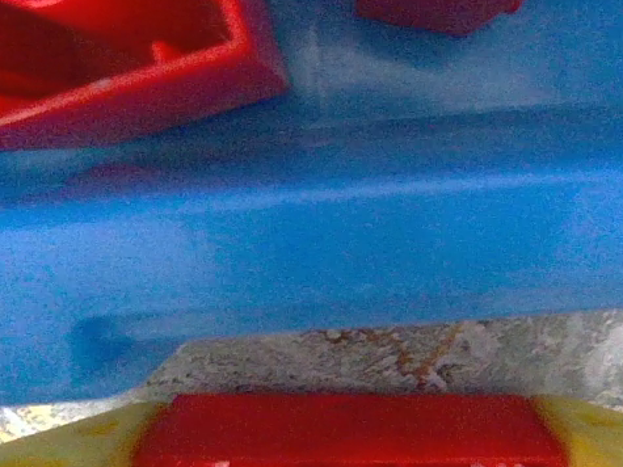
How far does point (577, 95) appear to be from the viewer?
3.23 inches

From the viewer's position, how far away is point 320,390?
0.098 metres

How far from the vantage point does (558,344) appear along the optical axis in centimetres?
9.3

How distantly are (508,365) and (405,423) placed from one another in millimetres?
27

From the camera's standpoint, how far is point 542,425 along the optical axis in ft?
0.268

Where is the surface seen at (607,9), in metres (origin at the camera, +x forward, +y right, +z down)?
(0.079, 0.048, -0.036)

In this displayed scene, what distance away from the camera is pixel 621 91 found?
8.1cm

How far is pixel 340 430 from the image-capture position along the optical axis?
80 mm

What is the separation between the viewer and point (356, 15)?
0.081m

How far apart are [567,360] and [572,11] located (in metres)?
0.062

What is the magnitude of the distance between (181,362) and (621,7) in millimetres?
99

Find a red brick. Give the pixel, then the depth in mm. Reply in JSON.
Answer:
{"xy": [348, 453], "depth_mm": 75}

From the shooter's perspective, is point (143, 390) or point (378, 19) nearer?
point (378, 19)

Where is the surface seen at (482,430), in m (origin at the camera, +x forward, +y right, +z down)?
(0.078, 0.027, 0.031)

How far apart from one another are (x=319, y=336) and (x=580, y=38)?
68mm

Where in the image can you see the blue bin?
[316,231]

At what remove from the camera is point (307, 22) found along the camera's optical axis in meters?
0.083

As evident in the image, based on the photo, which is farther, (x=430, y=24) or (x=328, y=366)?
(x=328, y=366)
